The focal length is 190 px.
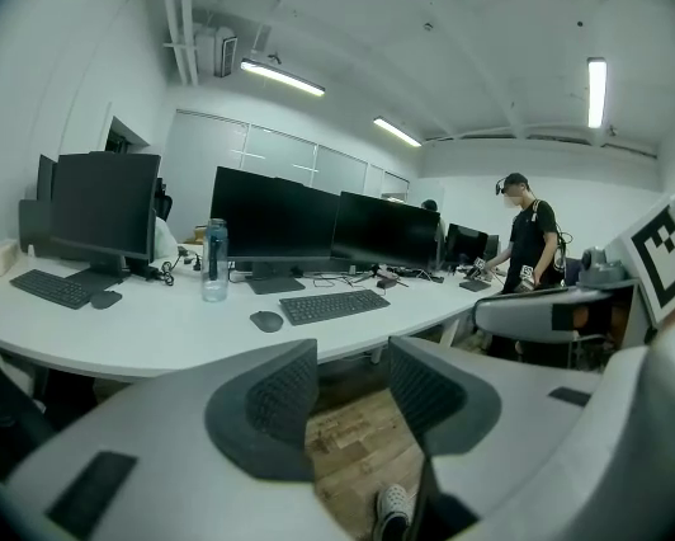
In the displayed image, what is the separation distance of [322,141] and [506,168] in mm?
3679

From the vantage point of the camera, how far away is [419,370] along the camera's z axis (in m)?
0.087

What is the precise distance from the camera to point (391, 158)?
12.608 feet

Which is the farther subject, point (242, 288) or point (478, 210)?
point (478, 210)

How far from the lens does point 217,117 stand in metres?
2.102

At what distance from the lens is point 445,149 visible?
3615 millimetres

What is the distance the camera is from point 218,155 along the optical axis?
7.670 feet

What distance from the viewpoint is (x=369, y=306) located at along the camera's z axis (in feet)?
2.337

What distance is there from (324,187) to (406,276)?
2.659m

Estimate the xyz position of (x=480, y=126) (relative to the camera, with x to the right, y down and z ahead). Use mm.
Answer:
(2891, -2864, 2640)

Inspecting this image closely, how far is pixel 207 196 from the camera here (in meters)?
2.458

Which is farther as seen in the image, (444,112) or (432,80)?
(444,112)

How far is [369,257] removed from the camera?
1.050 metres

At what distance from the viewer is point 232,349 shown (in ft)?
1.301

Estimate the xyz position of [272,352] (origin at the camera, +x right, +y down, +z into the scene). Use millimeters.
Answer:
(-34, 44, 97)

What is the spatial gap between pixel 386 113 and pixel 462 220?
2856mm

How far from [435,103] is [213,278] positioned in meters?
4.181

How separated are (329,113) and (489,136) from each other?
3.451 metres

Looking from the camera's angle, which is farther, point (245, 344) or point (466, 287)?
point (466, 287)

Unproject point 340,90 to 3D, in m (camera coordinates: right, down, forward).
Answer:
(0.010, -3.426, 2.761)

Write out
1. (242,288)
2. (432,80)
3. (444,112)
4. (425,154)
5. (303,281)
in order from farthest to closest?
1. (425,154)
2. (444,112)
3. (432,80)
4. (303,281)
5. (242,288)

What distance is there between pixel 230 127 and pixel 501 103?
4.378 metres

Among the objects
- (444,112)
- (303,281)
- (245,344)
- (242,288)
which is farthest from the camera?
(444,112)
